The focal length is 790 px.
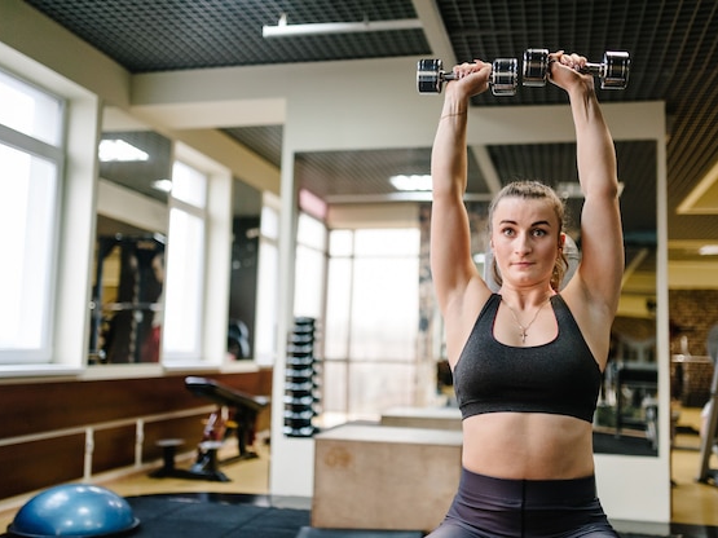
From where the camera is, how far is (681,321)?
586 inches

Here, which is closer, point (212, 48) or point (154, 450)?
point (212, 48)

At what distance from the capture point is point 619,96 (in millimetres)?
4916

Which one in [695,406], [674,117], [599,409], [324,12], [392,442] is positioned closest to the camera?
[392,442]

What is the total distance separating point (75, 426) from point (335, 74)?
2.80 m

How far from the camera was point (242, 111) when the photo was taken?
5642 millimetres

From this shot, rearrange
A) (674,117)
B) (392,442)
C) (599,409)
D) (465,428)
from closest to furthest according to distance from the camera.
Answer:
(465,428) < (392,442) < (674,117) < (599,409)

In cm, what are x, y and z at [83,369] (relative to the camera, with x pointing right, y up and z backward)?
(-174, -63, -503)

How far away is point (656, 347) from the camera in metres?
4.90

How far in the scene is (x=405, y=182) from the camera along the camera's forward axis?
5.49 metres

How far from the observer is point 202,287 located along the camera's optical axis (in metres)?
7.18

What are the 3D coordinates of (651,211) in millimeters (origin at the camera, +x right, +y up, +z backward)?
(1806, 356, -4829)

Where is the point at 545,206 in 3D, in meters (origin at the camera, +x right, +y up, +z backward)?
(0.32, 0.11, -1.33)

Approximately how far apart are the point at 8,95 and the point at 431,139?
257cm

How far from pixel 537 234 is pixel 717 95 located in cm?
434

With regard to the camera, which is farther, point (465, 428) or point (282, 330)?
point (282, 330)

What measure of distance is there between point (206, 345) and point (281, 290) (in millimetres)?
2209

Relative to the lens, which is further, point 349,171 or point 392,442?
point 349,171

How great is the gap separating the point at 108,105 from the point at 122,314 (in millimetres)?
1432

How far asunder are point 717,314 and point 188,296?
11330 mm

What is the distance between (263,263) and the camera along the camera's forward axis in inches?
332

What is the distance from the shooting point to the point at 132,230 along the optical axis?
5.63 m

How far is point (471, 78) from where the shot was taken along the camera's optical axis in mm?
1486
